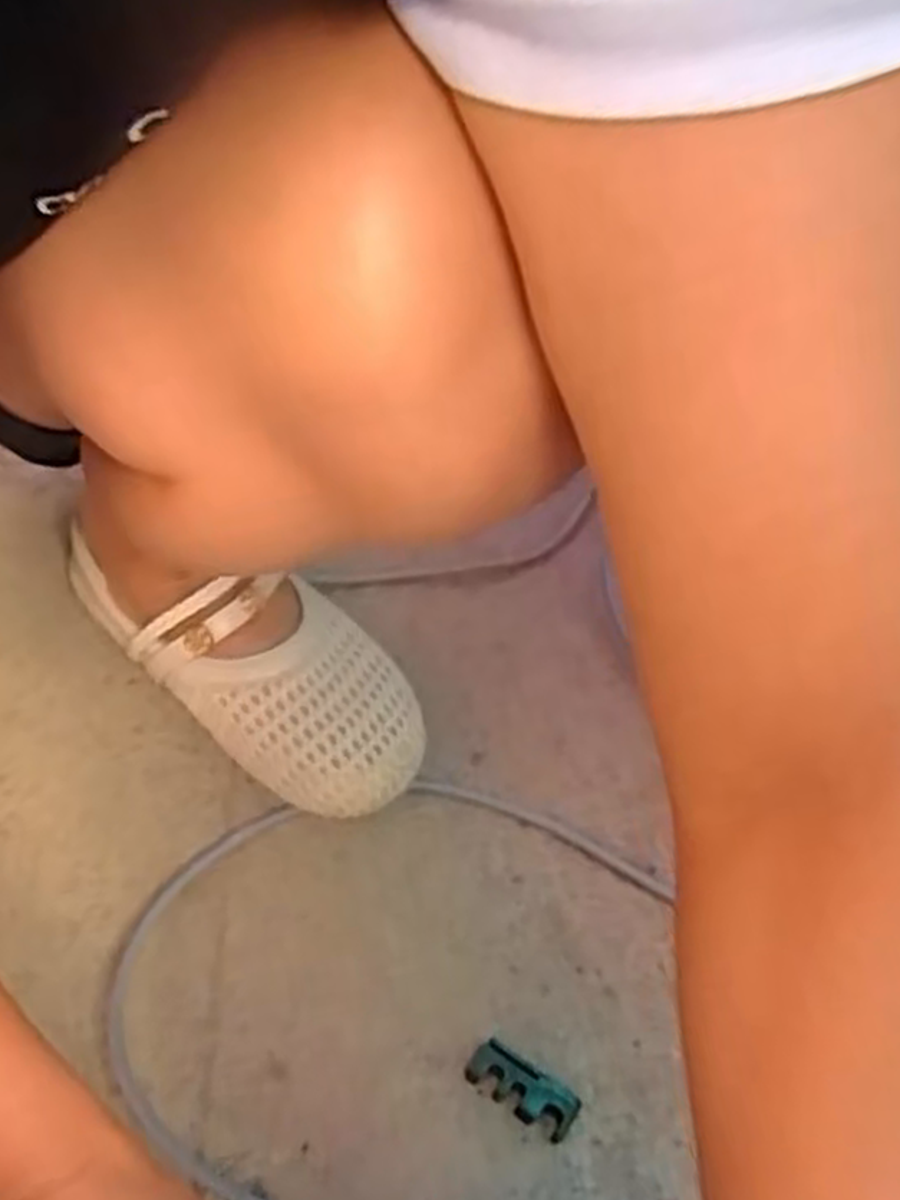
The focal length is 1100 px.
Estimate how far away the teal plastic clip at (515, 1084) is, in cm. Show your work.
Endpoints: (470, 1055), (574, 1123)
Actual size ≈ 5.9 cm
Apparent size = √((574 - 470)² + (1123 - 1055)²) = 124 px
Depth = focal length × actual size / apparent size = 1100 × 5.9 / 124 = 52.3 cm
